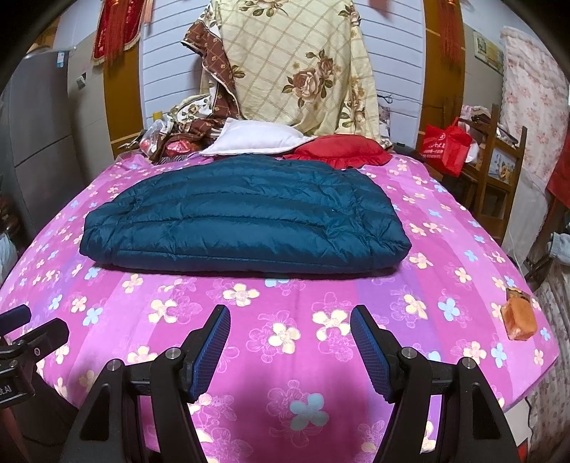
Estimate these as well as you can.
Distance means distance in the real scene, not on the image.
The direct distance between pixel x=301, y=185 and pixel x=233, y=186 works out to 10.6 cm.
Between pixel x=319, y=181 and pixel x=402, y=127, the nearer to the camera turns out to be pixel x=319, y=181.
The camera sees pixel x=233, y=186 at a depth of 31.6 cm.
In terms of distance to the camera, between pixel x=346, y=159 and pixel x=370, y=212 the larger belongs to pixel x=346, y=159.
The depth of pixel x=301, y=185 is 33.4 cm.
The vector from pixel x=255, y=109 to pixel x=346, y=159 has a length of 62.1 cm.
